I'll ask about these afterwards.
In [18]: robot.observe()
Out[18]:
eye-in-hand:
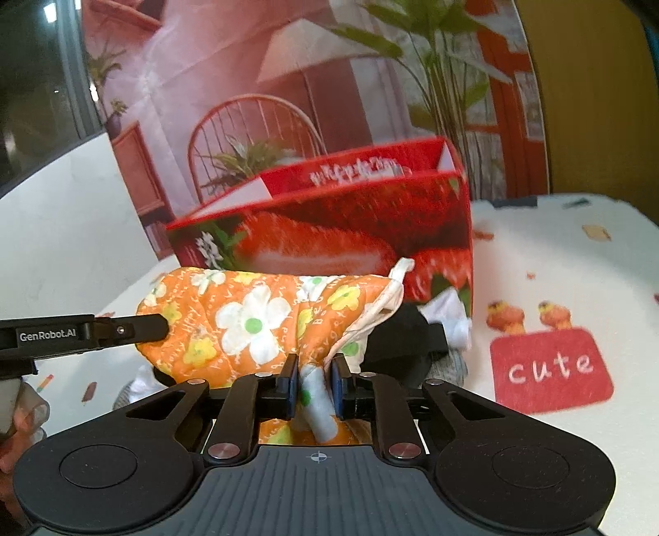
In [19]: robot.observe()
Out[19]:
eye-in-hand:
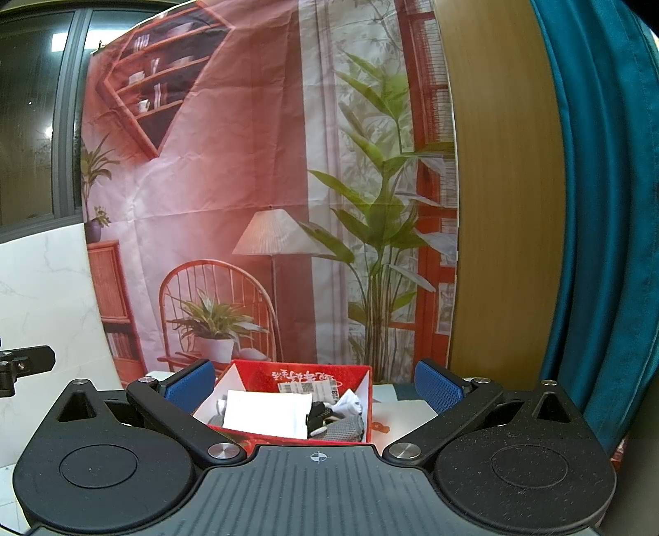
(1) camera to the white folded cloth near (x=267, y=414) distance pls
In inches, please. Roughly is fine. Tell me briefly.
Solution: The depth is 20 inches.
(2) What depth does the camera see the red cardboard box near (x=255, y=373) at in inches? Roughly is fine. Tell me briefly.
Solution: The depth is 26 inches.
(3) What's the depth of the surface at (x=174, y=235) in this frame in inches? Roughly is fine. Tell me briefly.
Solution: About 34 inches.
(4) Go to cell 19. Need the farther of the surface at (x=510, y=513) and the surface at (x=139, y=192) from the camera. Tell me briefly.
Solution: Looks like the surface at (x=139, y=192).
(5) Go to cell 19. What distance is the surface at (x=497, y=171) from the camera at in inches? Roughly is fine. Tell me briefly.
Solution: 25 inches or so.
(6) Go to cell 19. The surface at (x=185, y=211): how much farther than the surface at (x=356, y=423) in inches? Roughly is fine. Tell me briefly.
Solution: Something like 16 inches.
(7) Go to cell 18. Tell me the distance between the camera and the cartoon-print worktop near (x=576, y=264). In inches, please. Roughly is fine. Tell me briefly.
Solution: Roughly 10 inches from the viewpoint.
